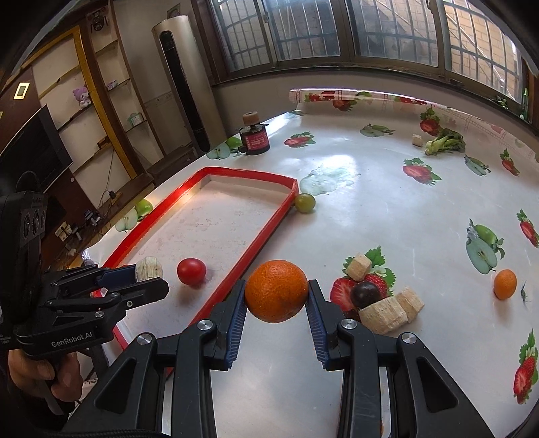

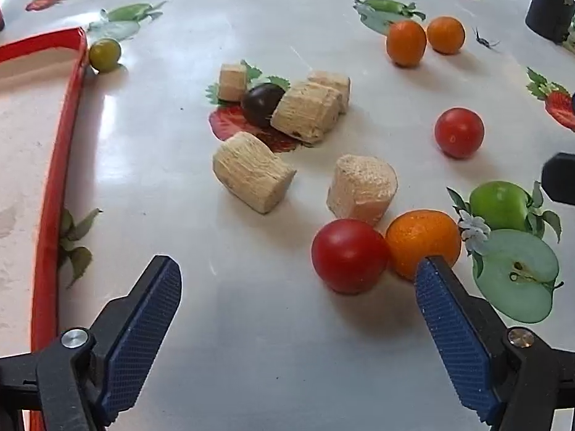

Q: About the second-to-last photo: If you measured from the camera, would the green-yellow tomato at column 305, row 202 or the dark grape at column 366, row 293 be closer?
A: the dark grape
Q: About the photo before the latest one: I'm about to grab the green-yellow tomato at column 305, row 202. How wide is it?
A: 28 mm
